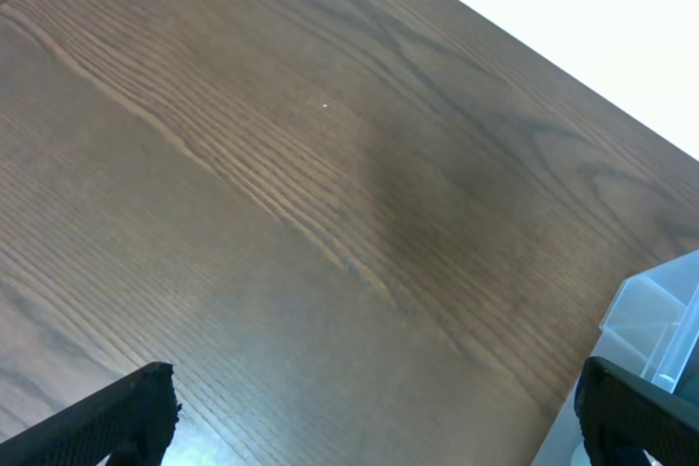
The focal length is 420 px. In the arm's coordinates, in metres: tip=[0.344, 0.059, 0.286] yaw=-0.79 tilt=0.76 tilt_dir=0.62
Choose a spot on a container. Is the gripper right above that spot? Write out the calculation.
Container: pixel (691, 321)
Spot straight below the gripper: (316, 365)
Offset right in the picture: about 0.251 m
Offset up in the picture: about 0.032 m
Picture right, in the arm's axes = (cos(yaw), sin(yaw)) = (cos(-0.79), sin(-0.79)) = (0.704, -0.710)
Picture up, in the arm's axes = (-sin(yaw), cos(yaw)) = (0.710, 0.704)
Move = offset right * picture right + offset up * picture up = 0.251 * (0.704, -0.710) + 0.032 * (0.710, 0.704) = (0.199, -0.156) m
Goal = tip + move = (0.344, 0.059) + (0.199, -0.156) = (0.543, -0.097) m
Distance to move = sqrt(0.199^2 + (-0.156)^2) = 0.253 m
Lined up (within 0.02 m)? 0.253 >= 0.02, so no
